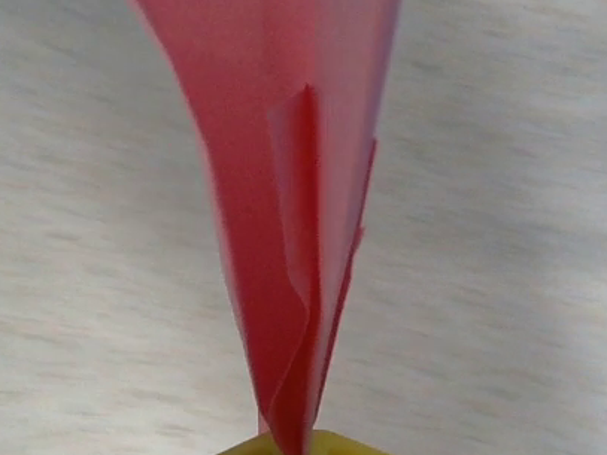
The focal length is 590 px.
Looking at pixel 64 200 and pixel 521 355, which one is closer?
pixel 521 355

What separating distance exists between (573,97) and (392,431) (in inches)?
6.48

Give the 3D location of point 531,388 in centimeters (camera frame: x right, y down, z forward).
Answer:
(9.5, 6.7, 24.3)

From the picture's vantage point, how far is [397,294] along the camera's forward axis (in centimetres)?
25.2

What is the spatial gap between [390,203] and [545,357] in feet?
0.30

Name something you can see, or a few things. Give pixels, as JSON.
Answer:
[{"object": "paper plane", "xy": [276, 105]}]

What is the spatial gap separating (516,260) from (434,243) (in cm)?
3.5

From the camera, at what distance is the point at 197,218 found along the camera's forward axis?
26.1 cm

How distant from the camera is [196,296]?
25.7cm

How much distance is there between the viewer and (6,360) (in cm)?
25.8

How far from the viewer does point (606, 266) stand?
248 mm

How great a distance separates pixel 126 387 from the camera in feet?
0.83

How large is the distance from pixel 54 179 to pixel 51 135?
0.02 metres

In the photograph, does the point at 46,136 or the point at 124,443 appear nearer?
the point at 124,443

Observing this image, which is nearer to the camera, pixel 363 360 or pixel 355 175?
pixel 363 360

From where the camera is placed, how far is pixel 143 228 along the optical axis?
0.26m

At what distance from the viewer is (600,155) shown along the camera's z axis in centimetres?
25.4

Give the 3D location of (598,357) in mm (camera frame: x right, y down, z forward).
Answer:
(123, 54, 243)
